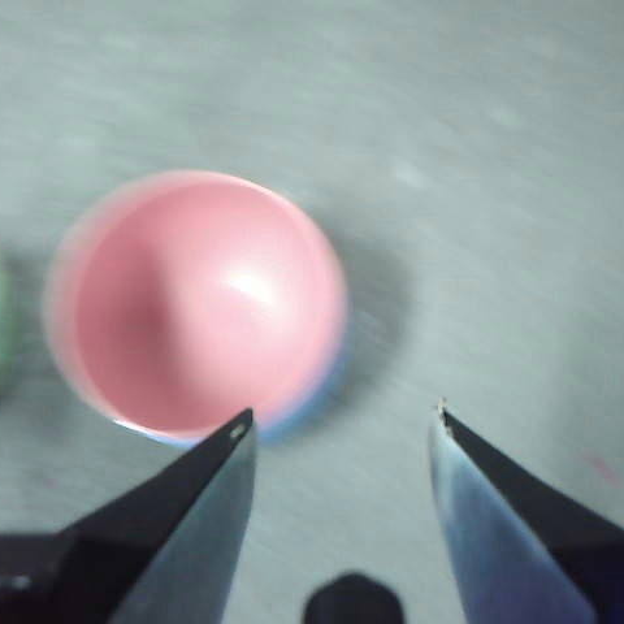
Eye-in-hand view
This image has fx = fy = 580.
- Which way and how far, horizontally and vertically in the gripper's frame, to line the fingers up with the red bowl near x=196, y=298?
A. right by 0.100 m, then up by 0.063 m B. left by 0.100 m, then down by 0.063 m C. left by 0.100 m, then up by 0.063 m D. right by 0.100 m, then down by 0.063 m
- B
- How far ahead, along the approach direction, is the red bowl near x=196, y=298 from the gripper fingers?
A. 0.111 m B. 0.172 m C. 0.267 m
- C
